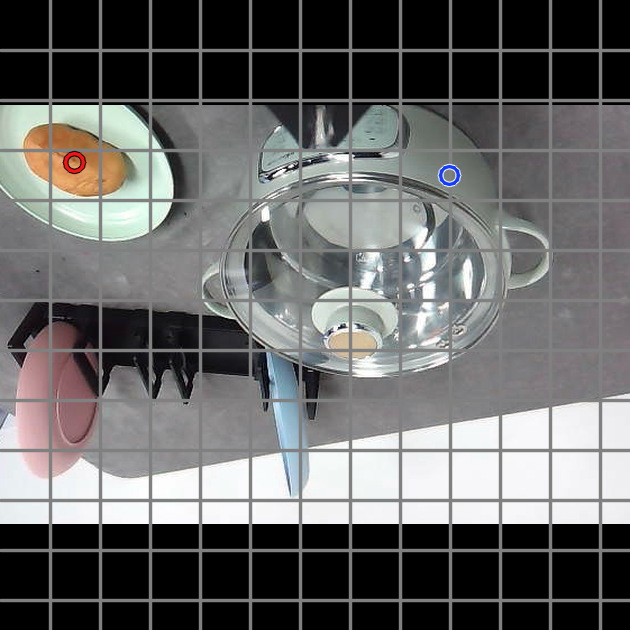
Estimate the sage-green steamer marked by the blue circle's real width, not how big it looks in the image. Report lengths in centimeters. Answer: 24.6
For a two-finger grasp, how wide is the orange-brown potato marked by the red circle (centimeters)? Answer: 6.2
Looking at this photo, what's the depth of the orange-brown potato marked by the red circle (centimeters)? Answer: 49.3
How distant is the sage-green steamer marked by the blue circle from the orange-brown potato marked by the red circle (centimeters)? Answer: 35.1
